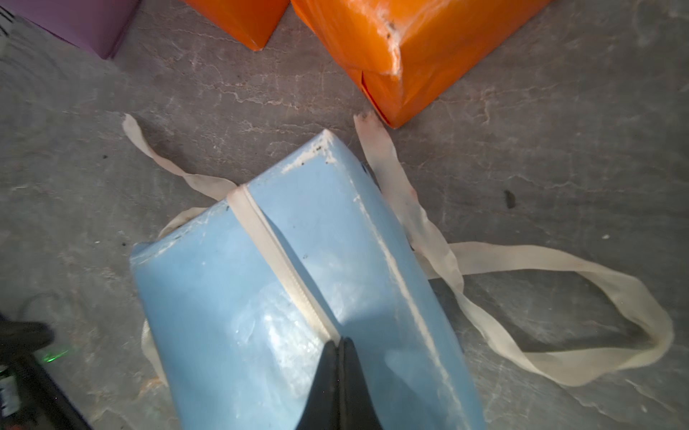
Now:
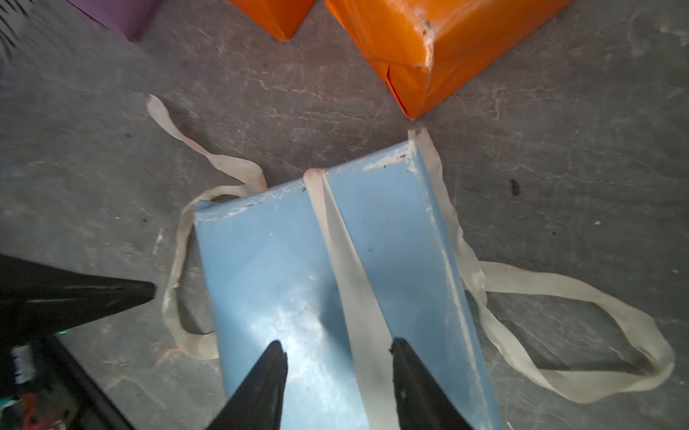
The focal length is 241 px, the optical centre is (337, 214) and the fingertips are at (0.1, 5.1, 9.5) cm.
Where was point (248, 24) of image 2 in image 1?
[220, 34]
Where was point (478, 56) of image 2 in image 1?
[460, 56]
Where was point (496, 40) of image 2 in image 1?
[479, 37]
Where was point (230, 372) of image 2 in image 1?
[183, 417]
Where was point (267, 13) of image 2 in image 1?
[234, 23]
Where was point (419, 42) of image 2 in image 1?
[384, 47]
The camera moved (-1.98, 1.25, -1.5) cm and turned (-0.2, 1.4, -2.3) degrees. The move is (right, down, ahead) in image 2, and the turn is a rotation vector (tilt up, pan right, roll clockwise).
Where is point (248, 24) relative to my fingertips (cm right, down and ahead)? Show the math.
In image 1: (220, 34)
Lens distortion: small
With the camera's turn undone = (220, 34) rotated by (0.2, -1.4, 2.3) degrees = (220, 26)
Shift in x = 220 − 248 = -28 px
Pixels from centre = 220 − 337 = -117 px
Depth = (focal length × move right − pixels from centre × move ahead) / shift = (241 × (-1.98) − (-117) × (-1.5)) / (-28) = (-477.18 − 175.5) / (-28) = -652.68 / (-28) = 23.3 cm
Right of the camera ≈ -8.6 cm
Down from the camera ≈ -17.2 cm
Offset = (right, down, depth) − fingertips = (-8.6, -17.2, 23.3) − (0.1, 5.1, 9.5) = (-8.7, -22.3, 13.8) cm
Between the fingers? no
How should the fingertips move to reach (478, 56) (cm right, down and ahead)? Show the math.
In image 1: (460, 56)
Lens distortion: small
With the camera's turn undone = (460, 56) rotated by (0.2, -1.4, 2.3) degrees = (459, 62)
Shift in x = 459 − 478 = -19 px
Pixels from centre = 459 − 337 = 122 px
Depth = (focal length × move right − pixels from centre × move ahead) / shift = (241 × (-1.98) − 122 × (-1.5)) / (-19) = (-477.18 − (-183)) / (-19) = -294.18 / (-19) = 15.5 cm
Right of the camera ≈ 9.2 cm
Down from the camera ≈ -9.5 cm
Offset = (right, down, depth) − fingertips = (9.2, -9.5, 15.5) − (0.1, 5.1, 9.5) = (9.1, -14.6, 6.0) cm
Between the fingers? no
